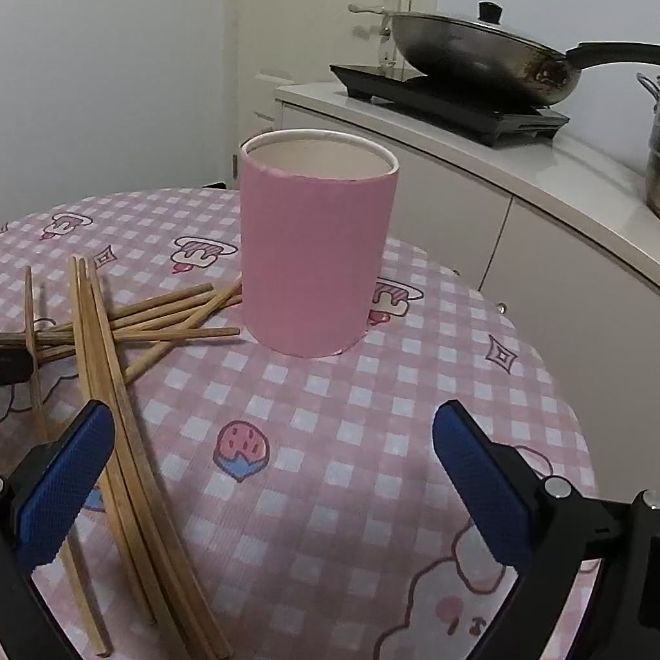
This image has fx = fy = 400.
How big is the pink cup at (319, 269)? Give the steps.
Actual size ≈ 13.1 cm
Edge pixels: (319, 129), (319, 357)
Apparent size = 357 - 129 = 228 px
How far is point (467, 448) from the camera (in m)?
0.091
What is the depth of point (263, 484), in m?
0.163
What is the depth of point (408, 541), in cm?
13.8
